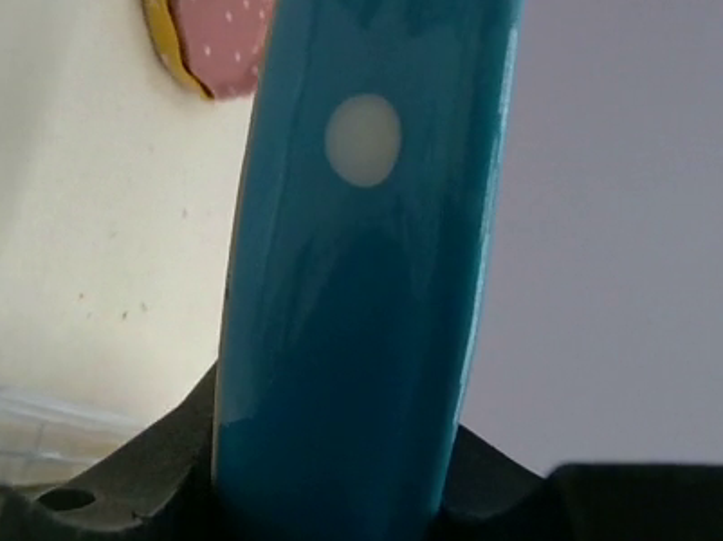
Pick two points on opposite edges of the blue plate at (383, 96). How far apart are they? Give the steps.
Actual size ≈ 2.8 cm
Edge pixels: (241, 198), (486, 236)
Apparent size = √((486 - 241)² + (236 - 198)²) = 248 px
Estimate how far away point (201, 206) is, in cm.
63.7
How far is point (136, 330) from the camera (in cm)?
56.8
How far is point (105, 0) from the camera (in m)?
0.45
